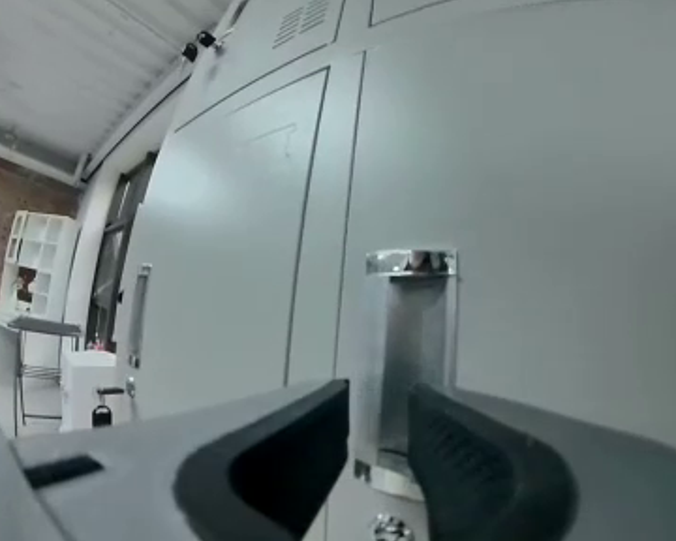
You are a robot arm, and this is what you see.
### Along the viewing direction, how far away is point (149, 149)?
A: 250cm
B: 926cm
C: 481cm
A

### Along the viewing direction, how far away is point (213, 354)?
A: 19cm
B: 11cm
A

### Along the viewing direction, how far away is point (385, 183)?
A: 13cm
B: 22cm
A

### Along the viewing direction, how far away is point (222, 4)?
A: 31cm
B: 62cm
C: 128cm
C

